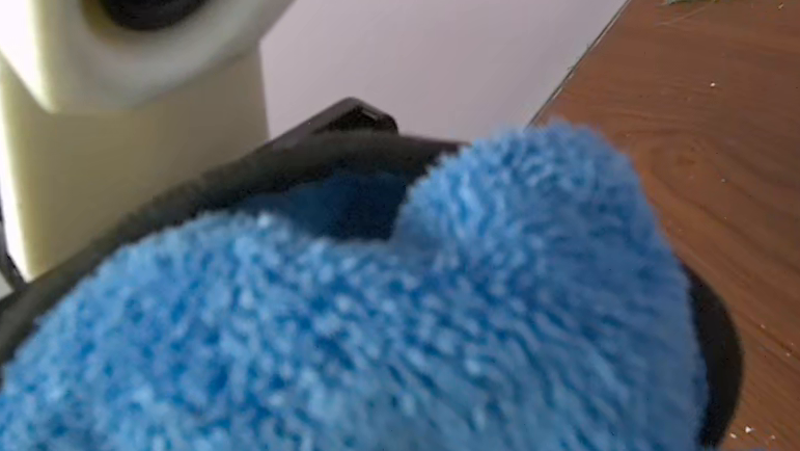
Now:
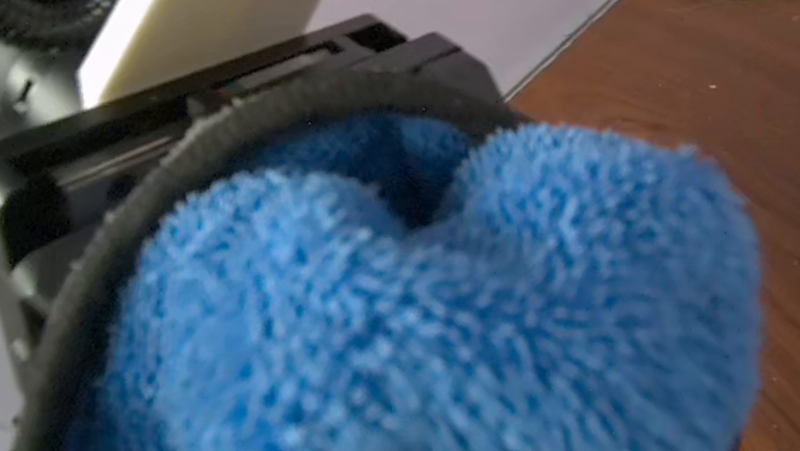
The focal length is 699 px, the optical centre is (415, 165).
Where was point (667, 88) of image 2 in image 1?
[670, 94]
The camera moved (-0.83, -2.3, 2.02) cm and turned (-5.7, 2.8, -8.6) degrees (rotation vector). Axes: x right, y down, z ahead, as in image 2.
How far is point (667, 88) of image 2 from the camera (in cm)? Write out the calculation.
Match in image 1: (670, 94)
Lens distortion: small
Corrected for the turn = (670, 94) rotated by (5.7, -2.8, 8.6) degrees = (648, 61)
Parallax in y = 61 - 88 = -27 px
Pixels from centre = 61 - 165 = -104 px
Depth = (focal length · move down - pixels from centre · move ahead) / parallax = (699 · (-2.3) - (-104) · 2.02) / (-27) = (-1607.7 - (-210.08)) / (-27) = -1397.62 / (-27) = 51.8 cm
